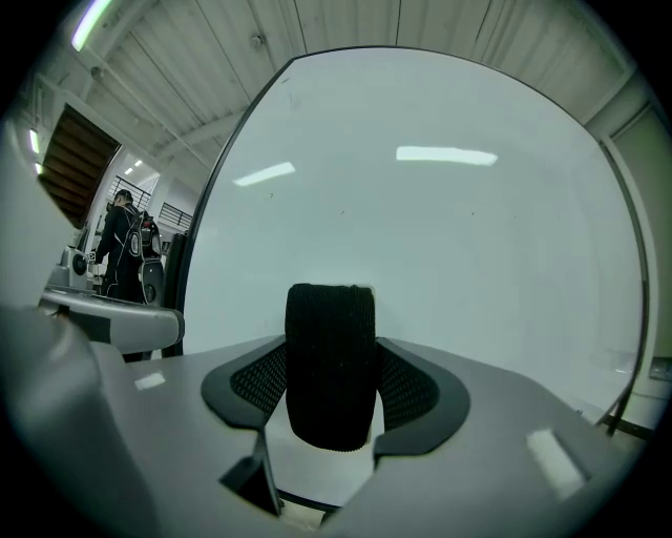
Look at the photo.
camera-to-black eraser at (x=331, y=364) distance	8 centimetres
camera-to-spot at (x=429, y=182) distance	11 centimetres
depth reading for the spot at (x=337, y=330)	8 centimetres
